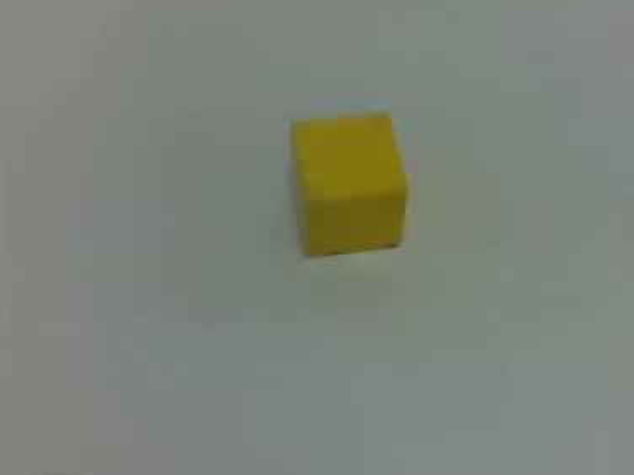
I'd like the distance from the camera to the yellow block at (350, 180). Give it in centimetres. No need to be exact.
The yellow block at (350, 180) sits about 39 centimetres away.

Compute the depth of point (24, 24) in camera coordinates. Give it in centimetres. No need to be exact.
I'd say 49 centimetres.

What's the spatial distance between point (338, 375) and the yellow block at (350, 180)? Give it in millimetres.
Estimated: 73 millimetres.

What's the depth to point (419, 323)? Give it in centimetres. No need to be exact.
Maybe 40 centimetres.

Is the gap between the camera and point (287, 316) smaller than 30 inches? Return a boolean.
true

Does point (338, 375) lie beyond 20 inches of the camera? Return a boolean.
false

